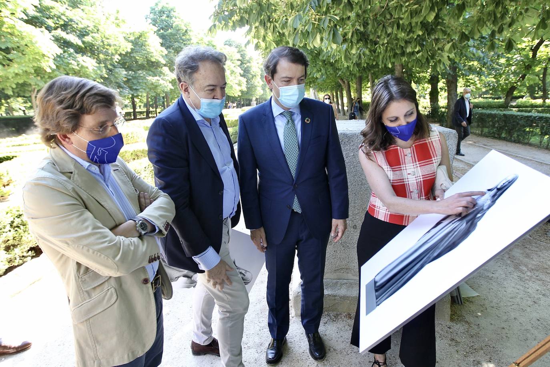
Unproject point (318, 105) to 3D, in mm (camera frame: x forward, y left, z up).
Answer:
(2314, -320, 566)

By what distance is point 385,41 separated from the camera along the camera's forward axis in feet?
14.2

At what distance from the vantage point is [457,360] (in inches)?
96.3

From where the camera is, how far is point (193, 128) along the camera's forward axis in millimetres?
1870

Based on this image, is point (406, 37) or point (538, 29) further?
point (406, 37)

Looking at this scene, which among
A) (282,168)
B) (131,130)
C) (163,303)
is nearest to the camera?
(282,168)

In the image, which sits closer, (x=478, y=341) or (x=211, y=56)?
(x=211, y=56)

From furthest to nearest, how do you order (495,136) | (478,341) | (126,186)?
(495,136) > (478,341) > (126,186)

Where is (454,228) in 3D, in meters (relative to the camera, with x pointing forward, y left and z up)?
(1.43, -0.81, -0.20)

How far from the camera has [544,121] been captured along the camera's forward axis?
1079 centimetres

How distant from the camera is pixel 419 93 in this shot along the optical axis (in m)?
24.8

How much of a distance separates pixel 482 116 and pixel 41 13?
74.6 feet

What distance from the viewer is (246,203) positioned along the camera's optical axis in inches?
90.3

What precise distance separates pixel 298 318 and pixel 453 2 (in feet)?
15.8

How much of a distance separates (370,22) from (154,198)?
3.59 m

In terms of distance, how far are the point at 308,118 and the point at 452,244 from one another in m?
1.27

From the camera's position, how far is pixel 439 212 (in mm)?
1501

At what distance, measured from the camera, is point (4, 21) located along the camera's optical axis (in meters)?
11.1

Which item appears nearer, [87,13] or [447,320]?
[447,320]

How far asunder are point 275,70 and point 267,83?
156mm

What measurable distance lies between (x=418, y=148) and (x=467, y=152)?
10.6 m

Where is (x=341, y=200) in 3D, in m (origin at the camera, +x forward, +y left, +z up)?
(2.31, -0.48, -0.12)

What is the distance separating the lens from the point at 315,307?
2.54 m
